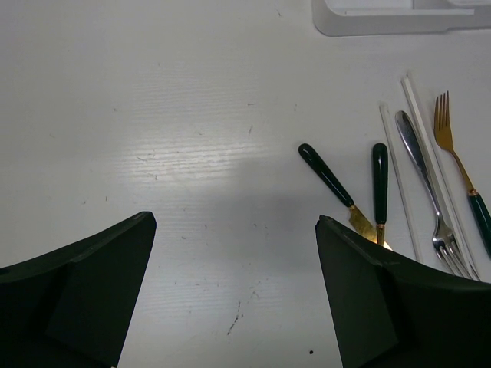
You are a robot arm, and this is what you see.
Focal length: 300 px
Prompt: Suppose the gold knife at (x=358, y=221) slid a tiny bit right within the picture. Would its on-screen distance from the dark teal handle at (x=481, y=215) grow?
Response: no

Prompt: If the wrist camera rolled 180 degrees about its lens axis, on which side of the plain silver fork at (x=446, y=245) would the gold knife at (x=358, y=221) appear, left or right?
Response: right

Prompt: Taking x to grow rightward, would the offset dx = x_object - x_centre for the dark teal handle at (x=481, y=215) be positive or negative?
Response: positive

